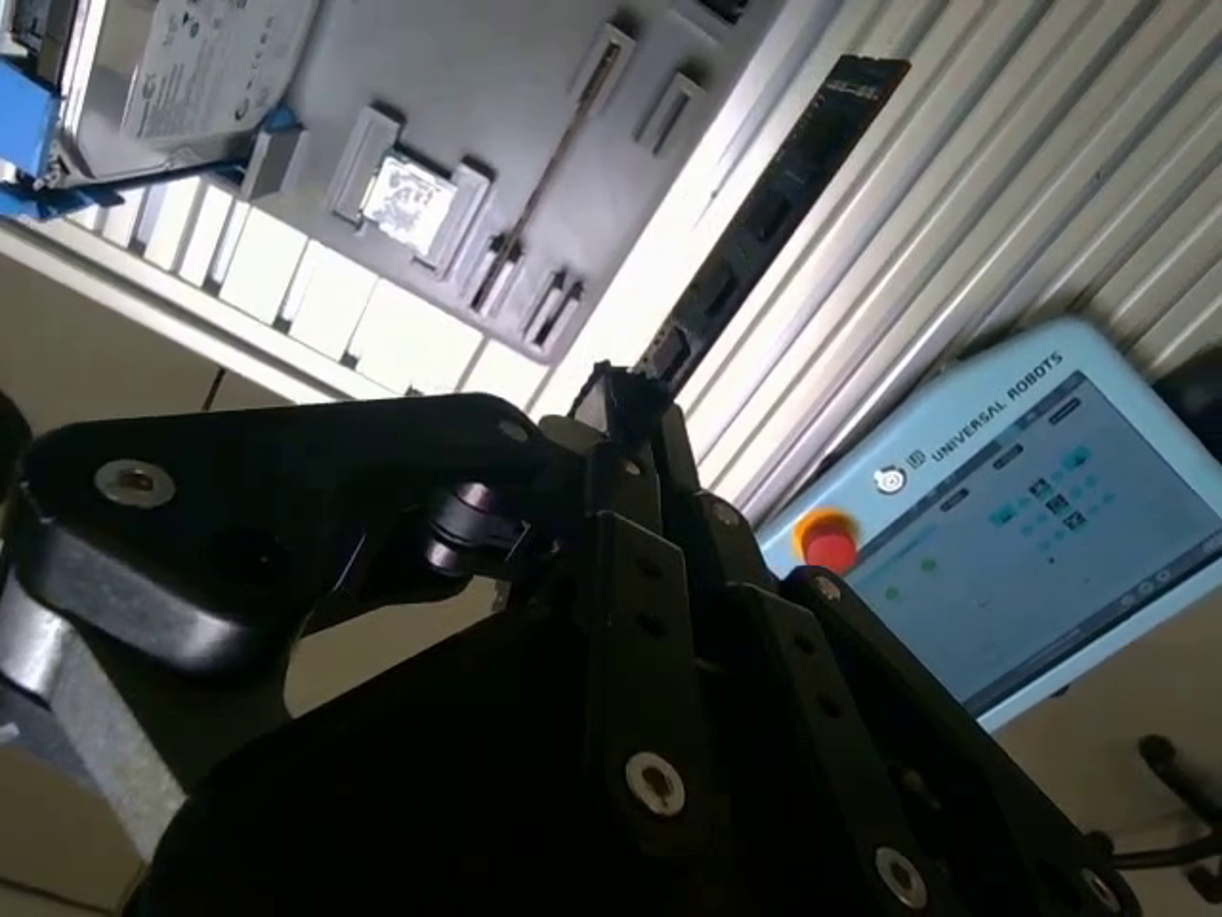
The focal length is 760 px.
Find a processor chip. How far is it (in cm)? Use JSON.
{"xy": [409, 201], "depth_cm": 35.9}
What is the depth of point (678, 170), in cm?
36.6
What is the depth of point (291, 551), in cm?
7.4
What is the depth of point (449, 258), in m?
0.375
